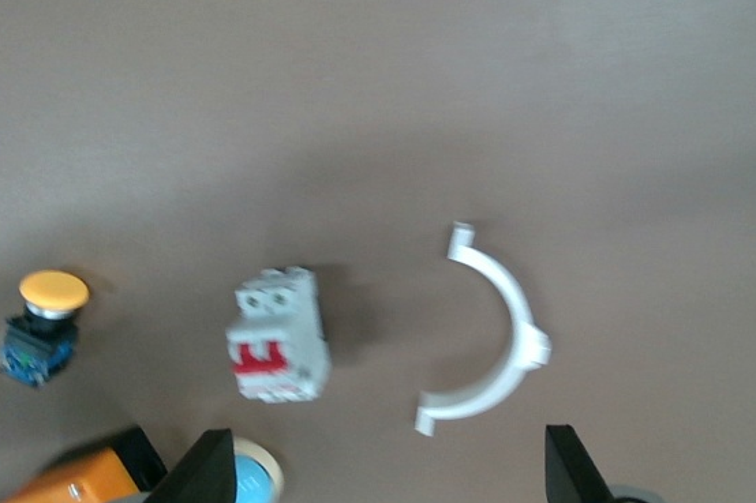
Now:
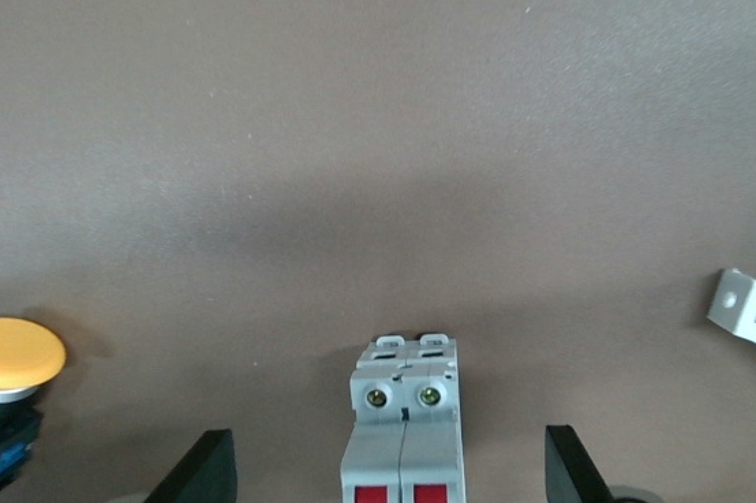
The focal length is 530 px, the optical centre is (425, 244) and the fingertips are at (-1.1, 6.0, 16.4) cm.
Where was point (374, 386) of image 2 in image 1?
[250, 295]
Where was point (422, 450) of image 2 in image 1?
[272, 324]
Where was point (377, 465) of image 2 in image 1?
[245, 330]
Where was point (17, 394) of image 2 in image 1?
[63, 315]
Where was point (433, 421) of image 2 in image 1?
[282, 312]
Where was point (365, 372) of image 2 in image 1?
[248, 288]
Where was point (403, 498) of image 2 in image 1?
[262, 348]
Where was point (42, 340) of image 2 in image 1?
[74, 284]
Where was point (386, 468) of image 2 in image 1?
[249, 331]
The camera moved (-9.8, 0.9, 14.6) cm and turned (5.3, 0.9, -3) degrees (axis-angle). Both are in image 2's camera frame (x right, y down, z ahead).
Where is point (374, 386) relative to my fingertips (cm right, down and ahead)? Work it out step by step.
In image 1: (250, 295)
Lens distortion: small
Without the rotation = (250, 295) rotated by (-5.3, -0.9, 3) degrees = (235, 336)
Shift in x = 235 - 374 = -139 px
Pixels from centre = 235 - 425 = -190 px
Depth = (focal length × move right - pixels from centre × move ahead) / shift = (530 × (-9.8) - (-190) × 14.6) / (-139) = (-5194 - (-2774)) / (-139) = -2420 / (-139) = 17.4 cm
Right of the camera = (x - centre x) × depth / focal length = (374 - 425) × 17.4 / 530 = -1.7 cm
Down from the camera = (y - centre y) × depth / focal length = (386 - 244) × 17.4 / 530 = 4.7 cm
Offset = (right, down, depth) - fingertips = (-1.7, 4.7, 17.4) - (-1.1, 6.0, 16.4) = (-0.6, -1.3, 1.0) cm
Between the fingers? maybe
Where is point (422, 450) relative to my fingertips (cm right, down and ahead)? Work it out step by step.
In image 1: (272, 324)
Lens distortion: small
Without the rotation = (272, 324) rotated by (-5.3, -0.9, 3) degrees = (255, 367)
Shift in x = 255 - 422 = -167 px
Pixels from centre = 255 - 425 = -170 px
Depth = (focal length × move right - pixels from centre × move ahead) / shift = (530 × (-9.8) - (-170) × 14.6) / (-167) = (-5194 - (-2482)) / (-167) = -2712 / (-167) = 16.2 cm
Right of the camera = (x - centre x) × depth / focal length = (422 - 425) × 16.2 / 530 = -0.1 cm
Down from the camera = (y - centre y) × depth / focal length = (450 - 244) × 16.2 / 530 = 6.3 cm
Offset = (right, down, depth) - fingertips = (-0.1, 6.3, 16.2) - (-1.1, 6.0, 16.4) = (1.0, 0.3, -0.2) cm
Between the fingers? yes
